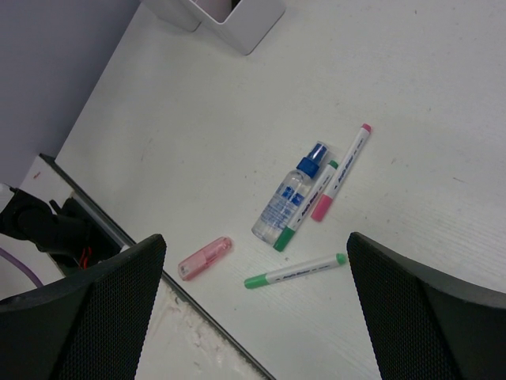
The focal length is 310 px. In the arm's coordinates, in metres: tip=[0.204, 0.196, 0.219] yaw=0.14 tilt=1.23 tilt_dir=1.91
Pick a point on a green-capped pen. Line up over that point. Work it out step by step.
Green-capped pen: at (307, 207)
Going straight down, the gripper lands at: (357, 264)
Error right in the image: about -0.048 m
Error up in the image: about 0.064 m
Image right, in the arm's axes = (cos(yaw), sin(yaw)) = (cos(0.14), sin(0.14)) = (0.990, 0.140)
Image up, in the arm's axes = (-sin(yaw), cos(yaw)) = (-0.140, 0.990)
Move = error right * image right + error up * image up = -0.048 * (0.990, 0.140) + 0.064 * (-0.140, 0.990) = (-0.056, 0.057) m
Target = tip + move = (0.204, 0.196) + (-0.056, 0.057) = (0.148, 0.253) m
Length of the move = sqrt((-0.056)^2 + 0.057^2) = 0.080 m
Lined up before the move (within 0.02 m)? 0.080 >= 0.02, so no
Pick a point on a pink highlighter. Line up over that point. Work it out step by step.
Pink highlighter: at (205, 258)
Going straight down, the gripper lands at: (357, 264)
Error right in the image: about -0.189 m
Error up in the image: about 0.014 m
Image right, in the arm's axes = (cos(yaw), sin(yaw)) = (cos(0.14), sin(0.14)) = (0.990, 0.140)
Image up, in the arm's axes = (-sin(yaw), cos(yaw)) = (-0.140, 0.990)
Move = error right * image right + error up * image up = -0.189 * (0.990, 0.140) + 0.014 * (-0.140, 0.990) = (-0.189, -0.013) m
Target = tip + move = (0.204, 0.196) + (-0.189, -0.013) = (0.015, 0.183) m
Length of the move = sqrt((-0.189)^2 + (-0.013)^2) = 0.189 m
Lined up before the move (within 0.02 m)? 0.189 >= 0.02, so no
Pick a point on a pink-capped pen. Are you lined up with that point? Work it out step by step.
Pink-capped pen: at (341, 172)
Going straight down, the gripper lands at: (357, 264)
Error right in the image: about -0.006 m
Error up in the image: about 0.099 m
Image right, in the arm's axes = (cos(yaw), sin(yaw)) = (cos(0.14), sin(0.14)) = (0.990, 0.140)
Image up, in the arm's axes = (-sin(yaw), cos(yaw)) = (-0.140, 0.990)
Move = error right * image right + error up * image up = -0.006 * (0.990, 0.140) + 0.099 * (-0.140, 0.990) = (-0.020, 0.097) m
Target = tip + move = (0.204, 0.196) + (-0.020, 0.097) = (0.184, 0.293) m
Length of the move = sqrt((-0.020)^2 + 0.097^2) = 0.099 m
Lined up (within 0.02 m)? 0.099 >= 0.02, so no
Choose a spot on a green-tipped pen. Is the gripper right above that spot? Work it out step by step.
Green-tipped pen: at (293, 271)
Going straight down, the gripper lands at: (357, 264)
Error right in the image: about -0.067 m
Error up in the image: about -0.006 m
Image right, in the arm's axes = (cos(yaw), sin(yaw)) = (cos(0.14), sin(0.14)) = (0.990, 0.140)
Image up, in the arm's axes = (-sin(yaw), cos(yaw)) = (-0.140, 0.990)
Move = error right * image right + error up * image up = -0.067 * (0.990, 0.140) + (-0.006) * (-0.140, 0.990) = (-0.065, -0.015) m
Target = tip + move = (0.204, 0.196) + (-0.065, -0.015) = (0.139, 0.181) m
Length of the move = sqrt((-0.065)^2 + (-0.015)^2) = 0.067 m
Lined up (within 0.02 m)? 0.067 >= 0.02, so no
